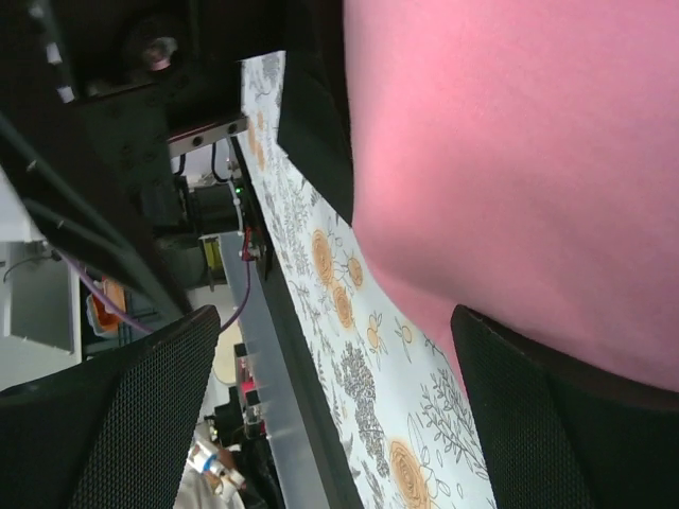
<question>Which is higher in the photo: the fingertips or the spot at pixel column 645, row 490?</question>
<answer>the fingertips</answer>
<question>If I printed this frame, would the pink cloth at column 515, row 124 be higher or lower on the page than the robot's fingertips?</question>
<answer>higher</answer>
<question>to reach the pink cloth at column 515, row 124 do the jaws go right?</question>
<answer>yes</answer>
